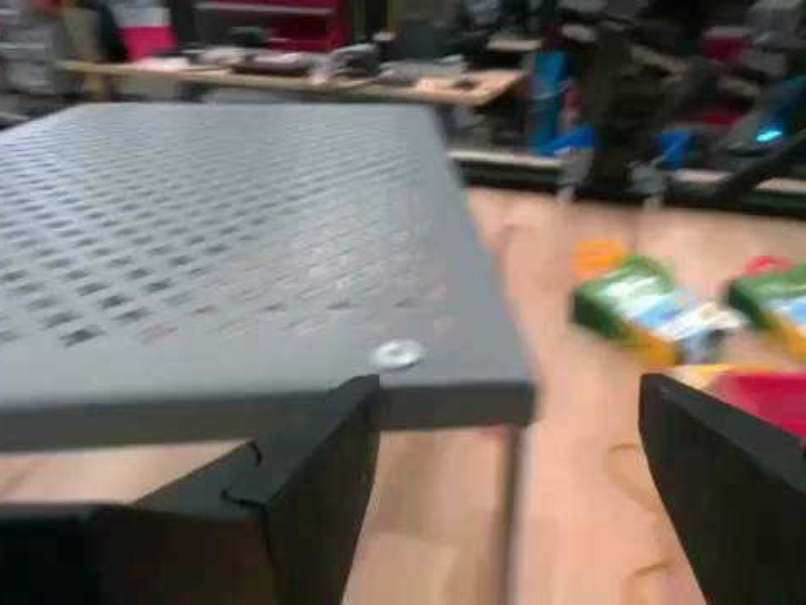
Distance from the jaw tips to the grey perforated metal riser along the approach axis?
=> 6.0 centimeters
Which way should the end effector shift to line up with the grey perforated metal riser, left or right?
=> Left
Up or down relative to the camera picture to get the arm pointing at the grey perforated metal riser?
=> Up
